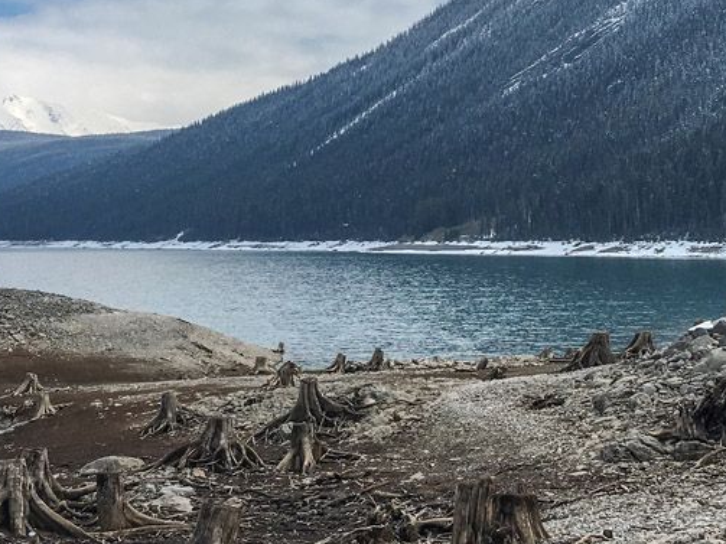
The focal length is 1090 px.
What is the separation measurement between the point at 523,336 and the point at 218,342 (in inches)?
666

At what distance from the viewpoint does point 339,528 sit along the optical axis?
15.7m

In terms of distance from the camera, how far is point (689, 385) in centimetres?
2067

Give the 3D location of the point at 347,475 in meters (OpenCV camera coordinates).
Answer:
(-0.23, 3.54, 19.77)

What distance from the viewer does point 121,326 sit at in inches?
1990

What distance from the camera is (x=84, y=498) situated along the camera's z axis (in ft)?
59.7

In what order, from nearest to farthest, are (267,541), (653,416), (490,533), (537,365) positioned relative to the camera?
(490,533) < (267,541) < (653,416) < (537,365)

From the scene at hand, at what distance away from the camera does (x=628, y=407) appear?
20.6 m

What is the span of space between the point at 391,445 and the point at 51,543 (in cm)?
810

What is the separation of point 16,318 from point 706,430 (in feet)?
134

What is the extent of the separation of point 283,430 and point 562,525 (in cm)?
1121

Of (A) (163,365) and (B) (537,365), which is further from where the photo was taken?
(A) (163,365)

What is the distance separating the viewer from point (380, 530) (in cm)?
1413

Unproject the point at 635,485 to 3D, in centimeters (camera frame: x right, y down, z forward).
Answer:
(403, 311, 1612)

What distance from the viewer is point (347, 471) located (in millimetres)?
20180

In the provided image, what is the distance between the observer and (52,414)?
103 feet

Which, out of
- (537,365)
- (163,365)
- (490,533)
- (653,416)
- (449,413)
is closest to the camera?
(490,533)

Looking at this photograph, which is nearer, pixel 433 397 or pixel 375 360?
pixel 433 397

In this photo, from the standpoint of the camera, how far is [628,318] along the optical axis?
219 feet

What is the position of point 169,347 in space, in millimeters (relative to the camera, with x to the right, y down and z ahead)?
(-8276, 3135, 48731)

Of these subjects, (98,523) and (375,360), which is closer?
(98,523)

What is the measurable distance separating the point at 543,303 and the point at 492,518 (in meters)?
68.8

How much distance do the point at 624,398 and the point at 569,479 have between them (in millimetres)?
4210
